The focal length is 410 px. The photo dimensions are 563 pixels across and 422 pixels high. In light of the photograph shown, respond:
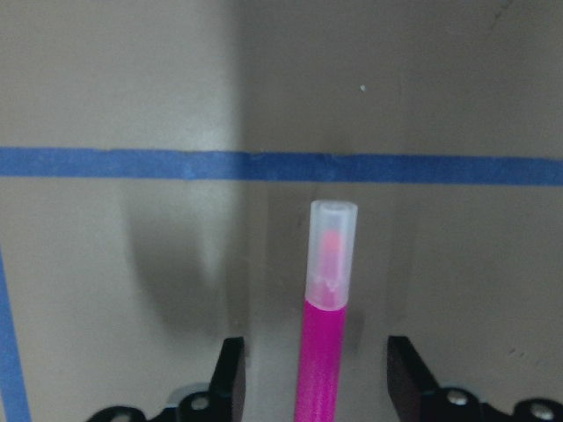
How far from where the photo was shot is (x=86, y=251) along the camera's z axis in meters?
0.146

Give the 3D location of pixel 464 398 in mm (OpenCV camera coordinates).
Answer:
(48, 50, 108)

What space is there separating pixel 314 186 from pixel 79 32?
0.090m

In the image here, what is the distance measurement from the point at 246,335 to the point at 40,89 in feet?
0.367

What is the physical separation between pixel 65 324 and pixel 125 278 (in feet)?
0.101

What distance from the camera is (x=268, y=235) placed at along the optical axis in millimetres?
148

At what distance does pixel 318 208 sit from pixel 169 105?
0.061 m

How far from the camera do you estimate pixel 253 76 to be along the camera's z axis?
13.3cm

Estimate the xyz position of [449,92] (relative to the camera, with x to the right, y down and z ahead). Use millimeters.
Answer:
(55, -40, 136)

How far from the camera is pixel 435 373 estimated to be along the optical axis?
0.548 feet

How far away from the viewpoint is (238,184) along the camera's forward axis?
0.466 feet

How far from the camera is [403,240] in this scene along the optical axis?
0.493ft

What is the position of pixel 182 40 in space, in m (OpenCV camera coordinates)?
(-0.032, -0.055, 0.129)

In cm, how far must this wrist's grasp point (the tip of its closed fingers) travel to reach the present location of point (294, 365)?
1.0

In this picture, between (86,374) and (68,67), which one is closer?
(68,67)

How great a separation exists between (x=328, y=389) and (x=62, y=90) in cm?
13.9

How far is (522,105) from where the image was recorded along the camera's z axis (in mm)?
138

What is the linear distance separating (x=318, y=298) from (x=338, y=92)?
2.82 inches

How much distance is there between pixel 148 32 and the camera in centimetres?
12.8

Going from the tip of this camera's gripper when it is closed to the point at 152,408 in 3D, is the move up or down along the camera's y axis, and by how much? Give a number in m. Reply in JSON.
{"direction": "down", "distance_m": 0.022}

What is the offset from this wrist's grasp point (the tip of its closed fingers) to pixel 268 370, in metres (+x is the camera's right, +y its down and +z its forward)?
(-0.018, 0.006, 0.003)

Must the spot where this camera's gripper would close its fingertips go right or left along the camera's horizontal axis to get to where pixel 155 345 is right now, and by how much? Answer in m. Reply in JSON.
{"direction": "left", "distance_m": 0.062}

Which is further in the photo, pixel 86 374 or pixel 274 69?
pixel 86 374

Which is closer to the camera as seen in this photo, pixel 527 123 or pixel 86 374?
pixel 527 123

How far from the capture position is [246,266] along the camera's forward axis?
0.151 metres
